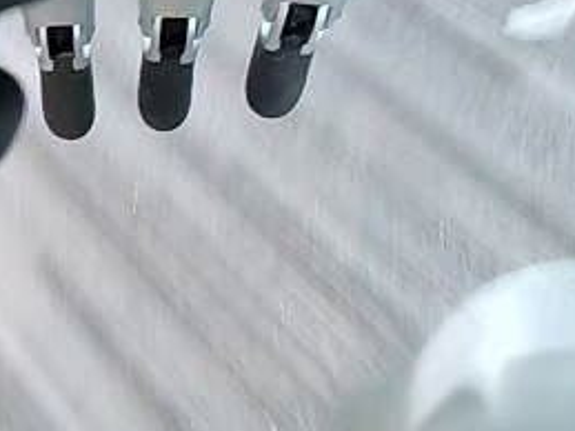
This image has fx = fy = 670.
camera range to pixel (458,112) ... 58.3 centimeters
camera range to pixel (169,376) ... 58.2 centimeters
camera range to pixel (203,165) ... 61.0 centimeters
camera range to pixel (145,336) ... 59.2 centimeters
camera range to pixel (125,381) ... 58.8 centimeters
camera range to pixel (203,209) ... 60.3 centimeters
